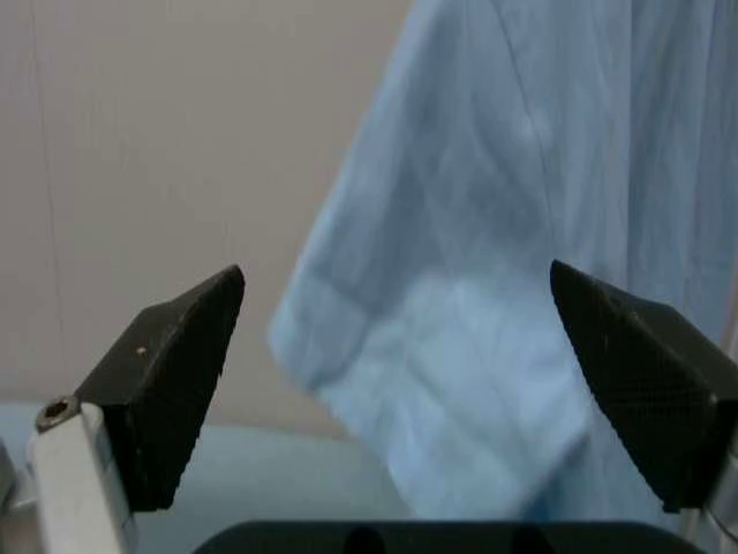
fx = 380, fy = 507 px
From this vantage point, how far off is the point at (317,202) (inches)? Leave out the unit.
Answer:
22
Quick one: depth of the point at (392,30) (inches)? Leave out the unit.
Answer:
20
Work out how far the point at (23,404) is from the camera's viewpoint. (in inches) Leave out the unit.
Answer:
24
